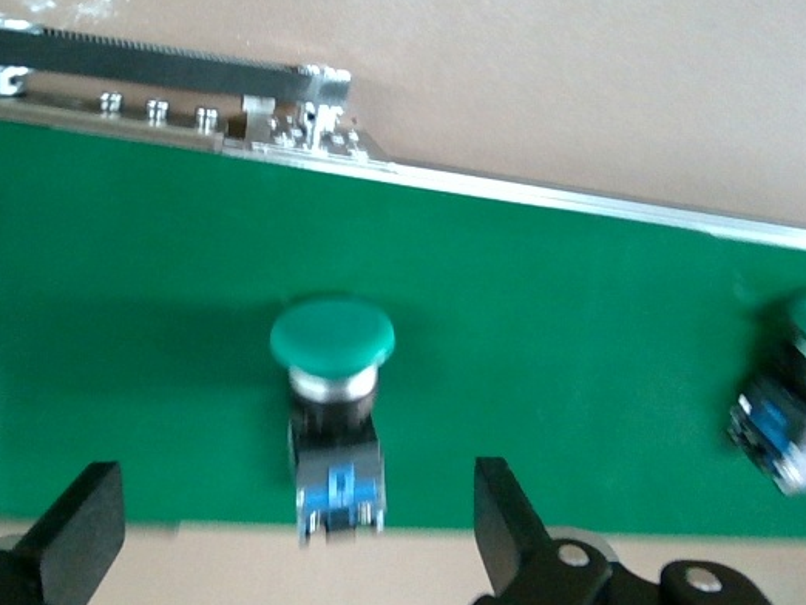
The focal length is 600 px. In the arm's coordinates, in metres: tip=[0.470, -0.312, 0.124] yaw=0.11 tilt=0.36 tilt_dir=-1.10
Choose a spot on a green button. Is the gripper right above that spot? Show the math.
Green button: pixel (329, 337)
Spot straight below the gripper: (292, 381)
Error right in the image ≈ 0.014 m
Error up in the image ≈ 0.017 m
Image right, in the arm's axes = (cos(yaw), sin(yaw)) = (cos(0.11), sin(0.11)) = (0.994, 0.110)
Image up, in the arm's axes = (-sin(yaw), cos(yaw)) = (-0.110, 0.994)
Move = error right × image right + error up × image up = 0.014 × (0.994, 0.110) + 0.017 × (-0.110, 0.994) = (0.012, 0.018) m
Target = tip + move = (0.470, -0.312) + (0.012, 0.018) = (0.482, -0.294) m
Length of the move = √(0.012² + 0.018²) = 0.022 m
Lined up (within 0.02 m)? 0.022 ≥ 0.02, so no
